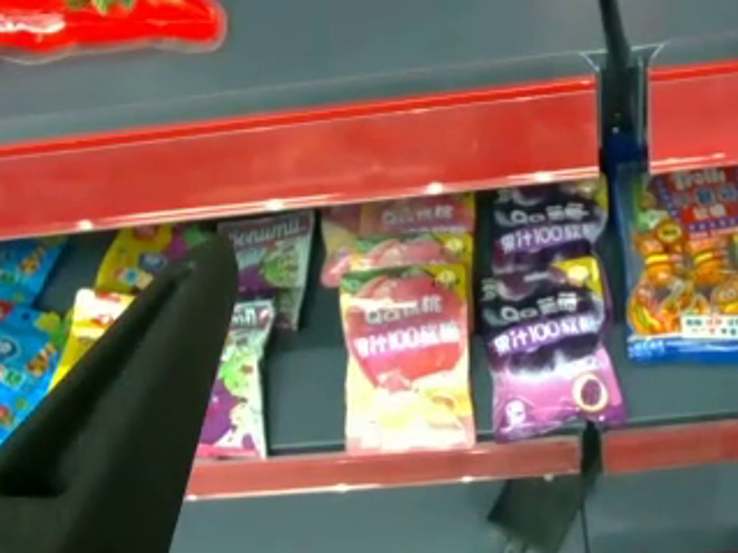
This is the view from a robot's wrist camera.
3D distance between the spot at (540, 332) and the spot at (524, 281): 5.4 cm
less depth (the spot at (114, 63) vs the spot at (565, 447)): the spot at (114, 63)
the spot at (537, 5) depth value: 28.7 cm
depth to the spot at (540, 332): 64.9 cm
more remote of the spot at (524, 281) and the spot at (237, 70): the spot at (524, 281)
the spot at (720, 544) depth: 90.6 cm
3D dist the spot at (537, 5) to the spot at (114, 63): 17.3 cm
